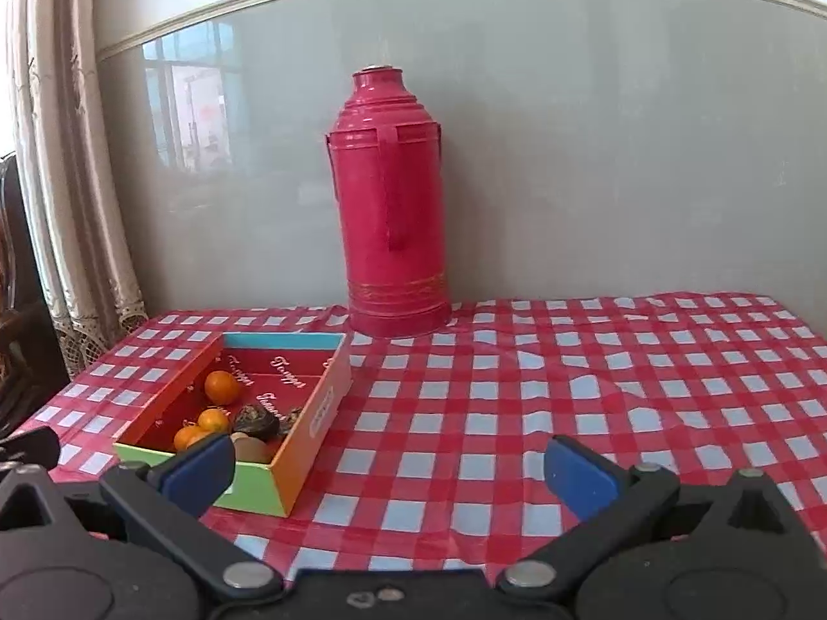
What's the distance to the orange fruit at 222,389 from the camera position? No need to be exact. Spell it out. twenty inches
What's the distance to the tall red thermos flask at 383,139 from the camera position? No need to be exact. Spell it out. twenty-one inches
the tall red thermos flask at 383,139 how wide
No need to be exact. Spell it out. five inches
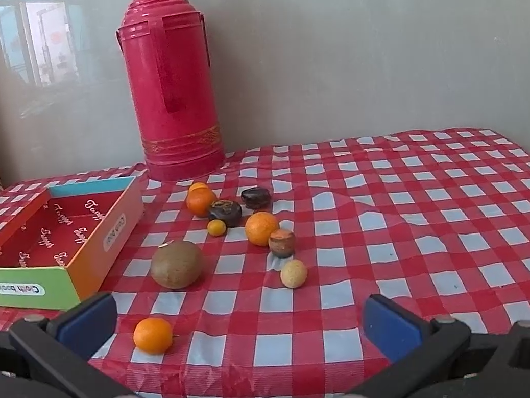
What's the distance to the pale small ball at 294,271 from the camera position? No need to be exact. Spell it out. fourteen inches
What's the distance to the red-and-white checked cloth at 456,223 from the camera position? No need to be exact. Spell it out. sixteen inches
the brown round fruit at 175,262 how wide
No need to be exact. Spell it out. two inches
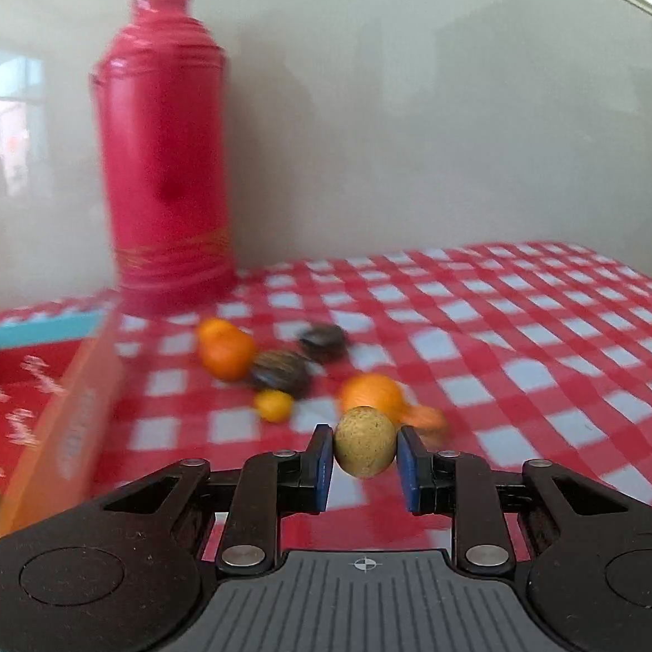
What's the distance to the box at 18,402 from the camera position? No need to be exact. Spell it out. ten inches
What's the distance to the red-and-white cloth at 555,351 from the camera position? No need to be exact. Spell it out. thirteen inches
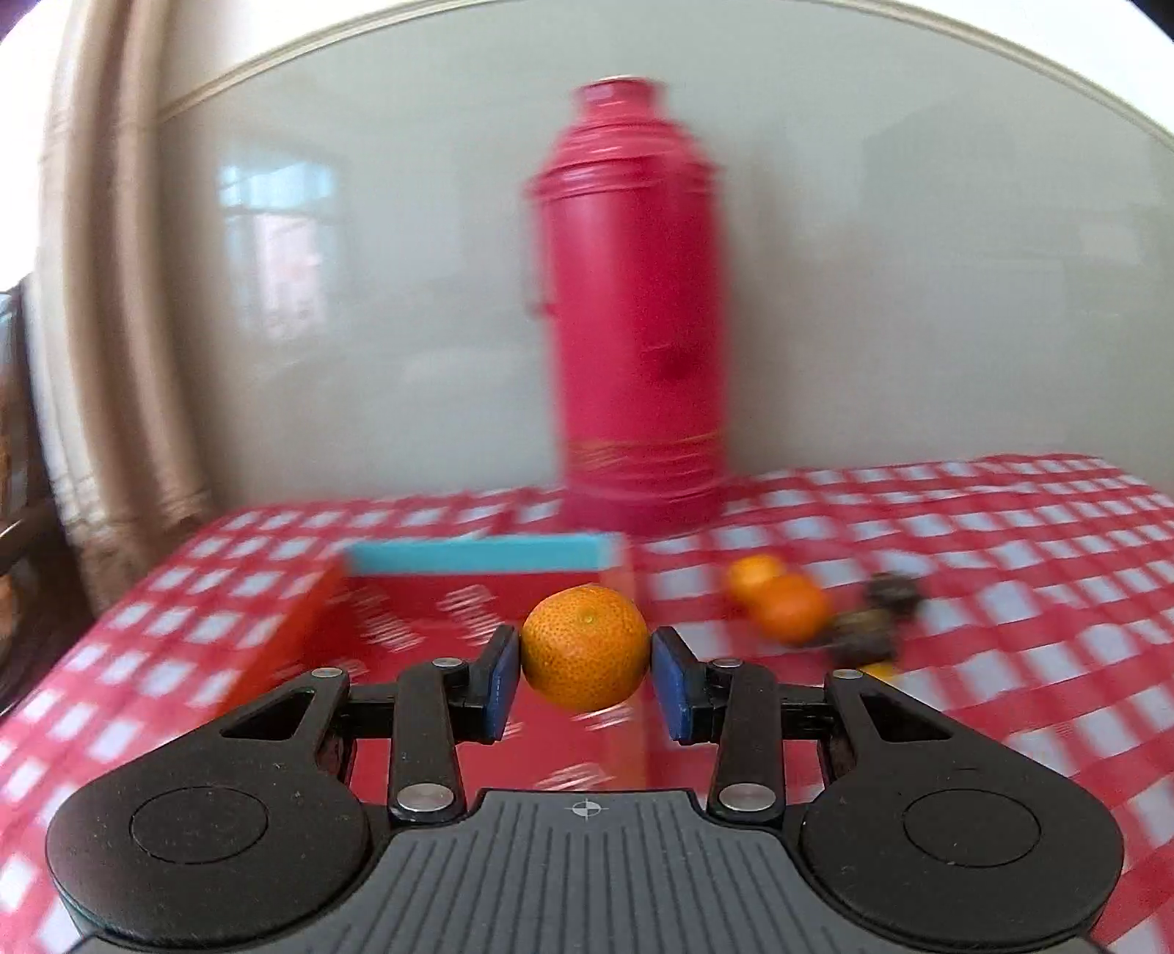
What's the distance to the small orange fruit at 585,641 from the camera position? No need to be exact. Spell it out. five inches
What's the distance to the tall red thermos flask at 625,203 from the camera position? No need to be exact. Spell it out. thirteen inches
